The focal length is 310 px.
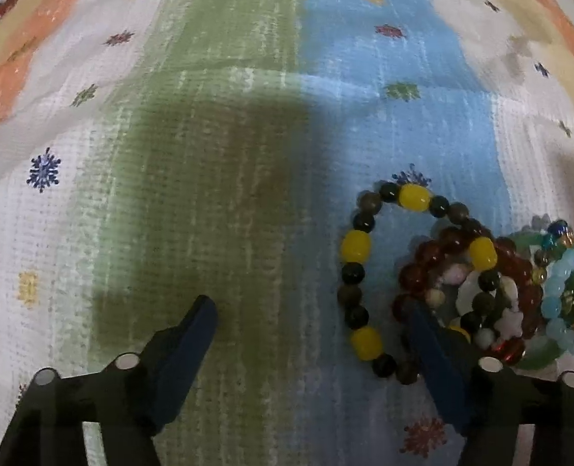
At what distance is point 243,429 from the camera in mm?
103

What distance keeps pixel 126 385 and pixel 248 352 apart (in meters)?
0.06

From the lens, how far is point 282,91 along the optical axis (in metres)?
0.15

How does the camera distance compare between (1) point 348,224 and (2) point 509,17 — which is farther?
(2) point 509,17

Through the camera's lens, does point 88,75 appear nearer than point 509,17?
Yes

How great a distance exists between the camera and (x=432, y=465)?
99 millimetres

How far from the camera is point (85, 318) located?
11.0 cm

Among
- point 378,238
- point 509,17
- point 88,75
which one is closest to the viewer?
point 378,238

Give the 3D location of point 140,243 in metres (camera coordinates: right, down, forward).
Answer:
(-0.062, 0.005, 0.122)

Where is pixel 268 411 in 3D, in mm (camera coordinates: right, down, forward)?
(-8, 69, 106)

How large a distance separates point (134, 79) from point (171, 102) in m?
0.04

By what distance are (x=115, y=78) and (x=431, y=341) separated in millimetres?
207

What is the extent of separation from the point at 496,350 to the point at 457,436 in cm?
4.4

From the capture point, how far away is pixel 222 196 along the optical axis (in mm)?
131

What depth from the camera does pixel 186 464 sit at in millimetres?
95

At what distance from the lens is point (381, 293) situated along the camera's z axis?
12.5cm

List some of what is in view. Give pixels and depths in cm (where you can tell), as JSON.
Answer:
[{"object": "yellow-and-dark bead bracelet", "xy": [367, 279]}, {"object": "striped cloth", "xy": [253, 91], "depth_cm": 14.8}, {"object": "dark red bead bracelet", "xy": [436, 266]}, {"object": "pale blue bead bracelet", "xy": [573, 294]}]

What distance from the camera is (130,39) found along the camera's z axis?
16.3cm
